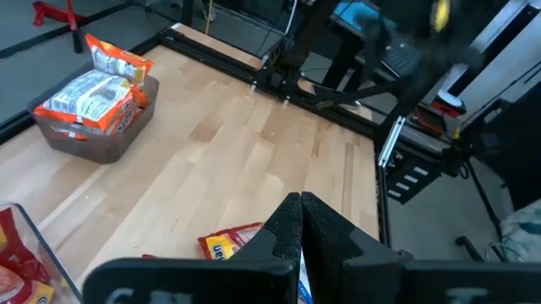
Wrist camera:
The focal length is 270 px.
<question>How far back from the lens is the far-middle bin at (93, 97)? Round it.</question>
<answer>0.4 m</answer>
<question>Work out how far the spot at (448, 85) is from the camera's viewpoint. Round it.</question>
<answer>3.0 m</answer>
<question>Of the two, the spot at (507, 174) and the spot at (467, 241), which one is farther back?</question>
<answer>the spot at (507, 174)</answer>
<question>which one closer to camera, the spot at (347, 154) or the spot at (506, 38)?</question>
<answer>the spot at (347, 154)</answer>
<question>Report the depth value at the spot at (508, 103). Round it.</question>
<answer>2.8 m</answer>
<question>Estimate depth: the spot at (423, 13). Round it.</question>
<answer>0.3 m</answer>
